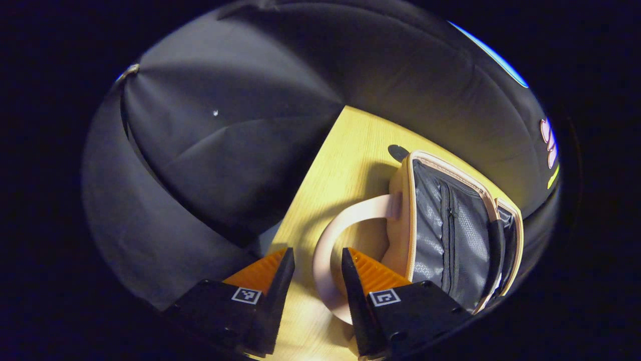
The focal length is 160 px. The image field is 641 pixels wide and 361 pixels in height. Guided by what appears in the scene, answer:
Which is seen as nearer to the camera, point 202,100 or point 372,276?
point 372,276

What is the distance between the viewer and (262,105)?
0.293 metres

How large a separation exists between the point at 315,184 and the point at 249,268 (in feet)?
0.518

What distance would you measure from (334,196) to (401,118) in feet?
0.815

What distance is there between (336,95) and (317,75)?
0.226 ft

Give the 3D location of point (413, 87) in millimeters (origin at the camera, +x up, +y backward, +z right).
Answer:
(195, -208, 161)

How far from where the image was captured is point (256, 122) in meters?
0.330

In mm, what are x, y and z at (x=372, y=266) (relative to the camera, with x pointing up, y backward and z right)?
(-70, -102, 36)

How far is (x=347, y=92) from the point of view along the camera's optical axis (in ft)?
0.936

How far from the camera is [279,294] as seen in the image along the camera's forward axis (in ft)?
0.238

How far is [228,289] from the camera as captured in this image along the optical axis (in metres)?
0.059

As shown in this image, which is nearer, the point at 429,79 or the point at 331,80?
the point at 429,79

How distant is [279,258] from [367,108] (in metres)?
0.354

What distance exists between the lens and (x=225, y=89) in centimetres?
23.2

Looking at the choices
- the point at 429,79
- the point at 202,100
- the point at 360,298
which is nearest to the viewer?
the point at 360,298

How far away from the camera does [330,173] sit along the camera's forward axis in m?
0.245

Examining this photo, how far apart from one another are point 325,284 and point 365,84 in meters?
0.354

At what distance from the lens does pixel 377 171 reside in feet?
0.851

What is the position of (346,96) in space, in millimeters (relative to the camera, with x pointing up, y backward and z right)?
(213, -298, 48)

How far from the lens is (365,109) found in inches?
12.65

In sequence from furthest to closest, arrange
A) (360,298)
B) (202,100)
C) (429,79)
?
1. (202,100)
2. (429,79)
3. (360,298)

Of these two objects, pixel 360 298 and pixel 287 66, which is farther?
pixel 287 66

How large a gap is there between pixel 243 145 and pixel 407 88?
1.233ft
